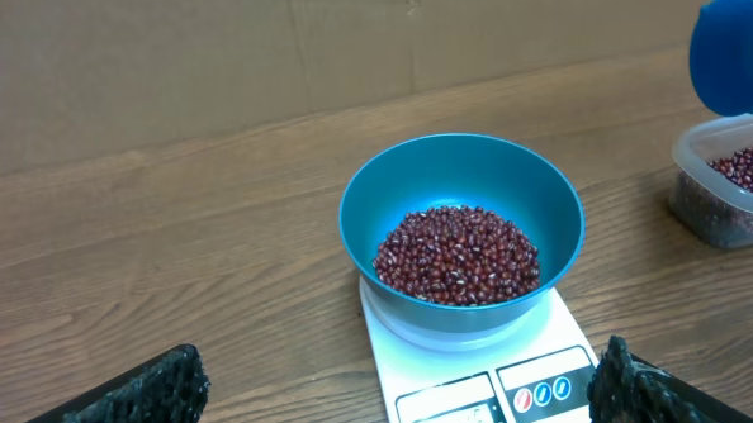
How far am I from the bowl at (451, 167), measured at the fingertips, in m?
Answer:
Approximately 0.279 m.
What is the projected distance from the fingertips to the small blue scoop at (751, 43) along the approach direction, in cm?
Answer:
Approximately 23.6 cm.
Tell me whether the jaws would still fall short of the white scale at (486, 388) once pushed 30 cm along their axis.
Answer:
No.
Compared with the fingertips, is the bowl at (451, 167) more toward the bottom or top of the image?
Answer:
Top.
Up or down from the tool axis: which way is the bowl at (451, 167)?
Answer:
Down.
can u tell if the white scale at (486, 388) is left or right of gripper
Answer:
Right.
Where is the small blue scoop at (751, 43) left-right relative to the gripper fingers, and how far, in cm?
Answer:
Right by 23.7 cm.
